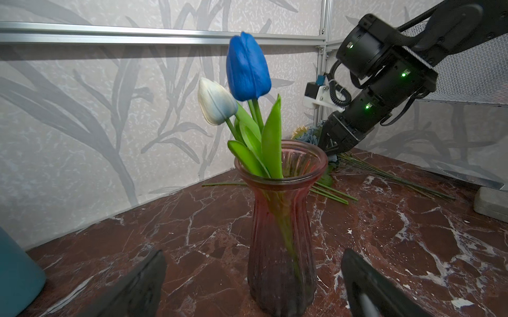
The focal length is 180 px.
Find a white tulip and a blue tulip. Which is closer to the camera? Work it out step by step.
White tulip: at (217, 102), depth: about 17.0 cm
Blue tulip: at (249, 80), depth: about 11.6 cm
Depths: 11.6 < 17.0
Closer: blue tulip
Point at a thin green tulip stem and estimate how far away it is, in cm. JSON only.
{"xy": [258, 115], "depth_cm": 14.8}
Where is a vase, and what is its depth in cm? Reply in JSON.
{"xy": [281, 270], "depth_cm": 21.6}
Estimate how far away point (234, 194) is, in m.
0.510
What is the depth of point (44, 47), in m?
0.351
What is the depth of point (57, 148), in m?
0.402
